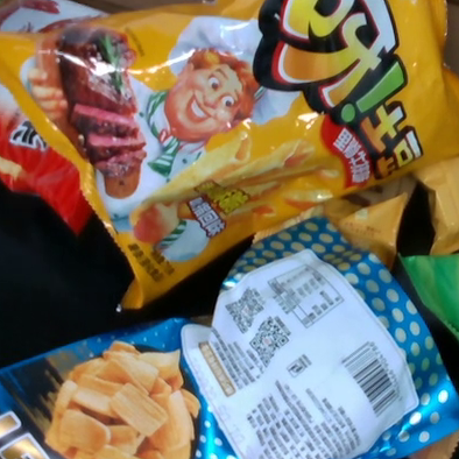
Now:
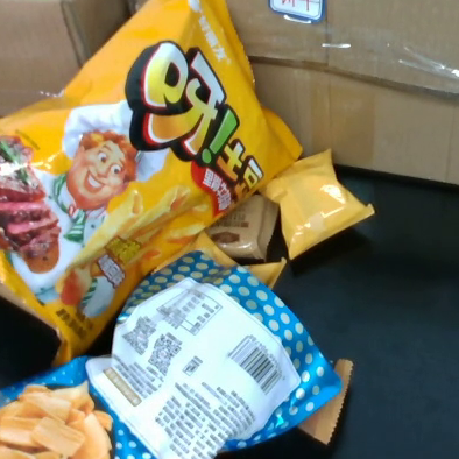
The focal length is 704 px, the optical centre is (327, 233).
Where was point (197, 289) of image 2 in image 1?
[317, 269]
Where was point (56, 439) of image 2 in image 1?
[136, 413]
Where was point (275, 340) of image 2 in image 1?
[399, 353]
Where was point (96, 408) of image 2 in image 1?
[184, 386]
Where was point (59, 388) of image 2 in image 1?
[149, 351]
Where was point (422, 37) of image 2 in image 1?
out of view
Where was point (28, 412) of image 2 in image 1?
[110, 374]
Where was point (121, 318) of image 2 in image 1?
[227, 283]
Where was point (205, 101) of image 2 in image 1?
[367, 45]
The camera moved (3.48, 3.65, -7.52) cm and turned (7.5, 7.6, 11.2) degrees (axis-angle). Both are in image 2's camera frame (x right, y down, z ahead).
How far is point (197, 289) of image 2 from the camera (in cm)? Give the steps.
Match in image 1: (317, 269)
Lens distortion: small
With the camera's turn undone = (317, 269) rotated by (-7.5, -7.6, -11.2) degrees = (239, 374)
Parallax in y = 374 − 289 = 85 px
Pixels from centre = 374 − 233 = 141 px
Depth = (focal length × move down − pixels from centre × move ahead) ÷ parallax = (704 × 3.65 − 141 × (-7.52)) ÷ 85 = (2569.6 − (-1060.32)) ÷ 85 = 3629.92 ÷ 85 = 42.7 cm
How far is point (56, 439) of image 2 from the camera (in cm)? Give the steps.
Match in image 1: (136, 413)
Lens distortion: small
With the camera's turn undone = (136, 413) rotated by (-7.5, -7.6, -11.2) degrees = (72, 573)
Parallax in y = 573 − 439 = 134 px
Pixels from centre = 573 − 233 = 340 px
Depth = (focal length × move down − pixels from centre × move ahead) ÷ parallax = (704 × 3.65 − 340 × (-7.52)) ÷ 134 = (2569.6 − (-2556.8)) ÷ 134 = 5126.4 ÷ 134 = 38.3 cm
